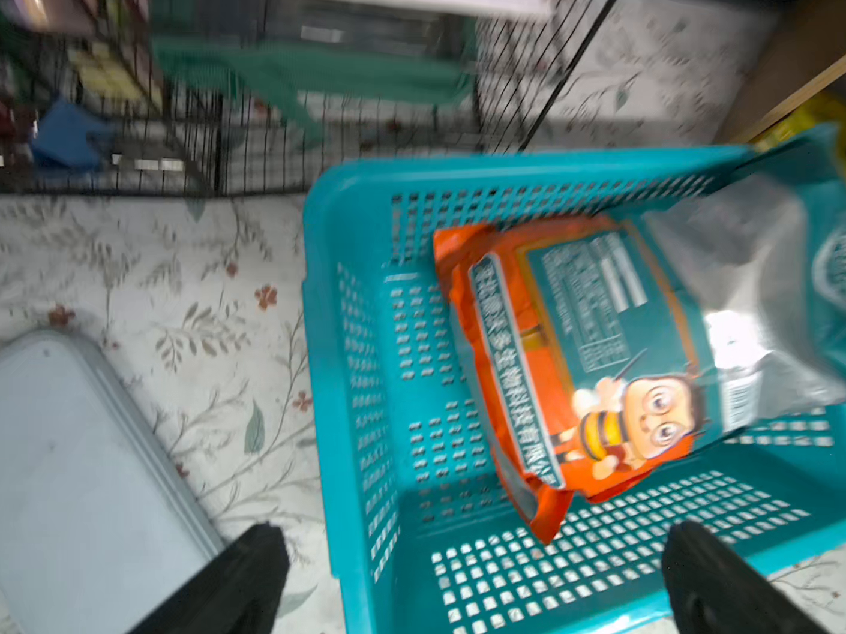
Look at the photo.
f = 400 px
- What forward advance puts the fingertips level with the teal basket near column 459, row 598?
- 8.0 cm in the pointing direction.
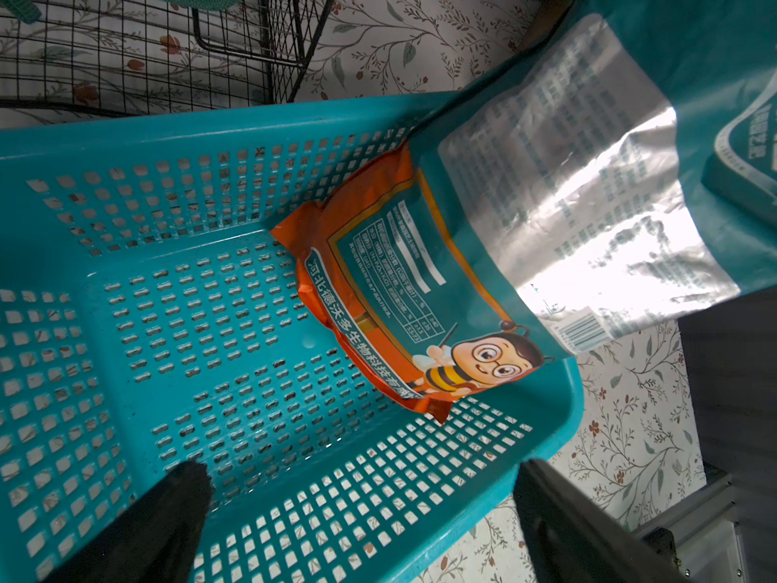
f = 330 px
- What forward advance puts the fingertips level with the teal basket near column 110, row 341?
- 12.3 cm in the pointing direction.
